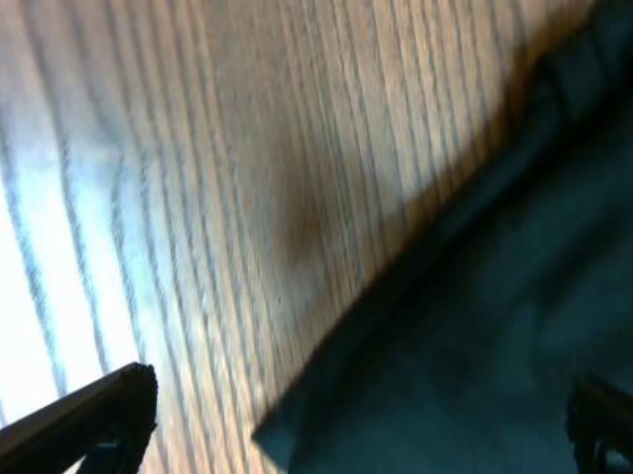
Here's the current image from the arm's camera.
Q: Give the depth of the point at column 40, row 427 relative to the camera.
A: 2 inches
B: 3 inches
C: 1 inch
A: B
Q: What's the z-distance of the point at column 569, row 49 from the camera?
A: 11 inches
B: 5 inches
C: 24 inches
A: B
Q: I want to know how far the point at column 431, row 44 is from the camera.
A: 11 inches
B: 6 inches
A: B
